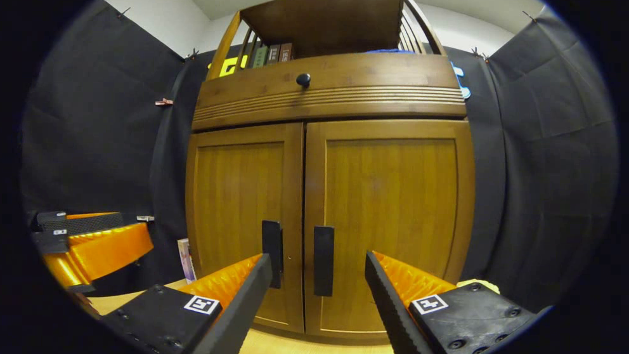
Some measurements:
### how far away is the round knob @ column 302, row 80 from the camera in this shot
303 mm

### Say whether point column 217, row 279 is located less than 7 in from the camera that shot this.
Yes

